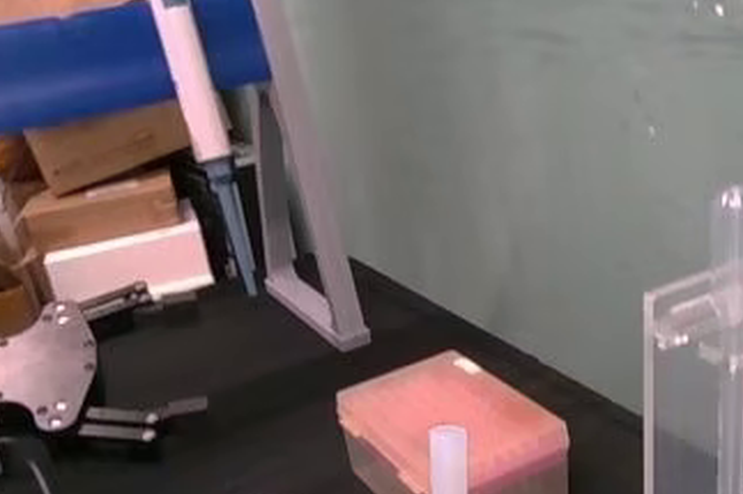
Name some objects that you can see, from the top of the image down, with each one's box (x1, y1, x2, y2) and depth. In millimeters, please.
1. brown cardboard box: [18, 172, 179, 253]; 1758 mm
2. white box: [44, 204, 214, 303]; 1782 mm

